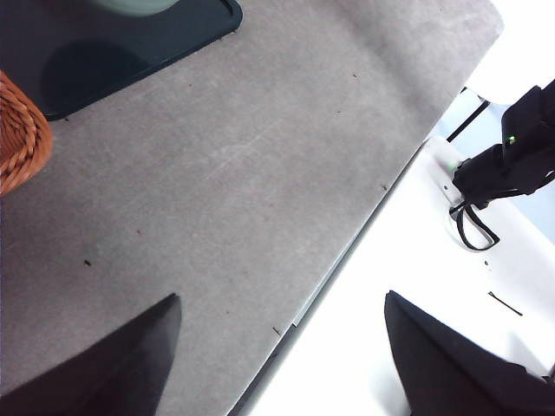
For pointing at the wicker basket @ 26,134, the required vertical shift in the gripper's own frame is up.
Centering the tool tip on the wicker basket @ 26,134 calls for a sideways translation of 16 cm to the left.
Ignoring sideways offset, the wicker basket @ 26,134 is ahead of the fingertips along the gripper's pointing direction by 14 cm.
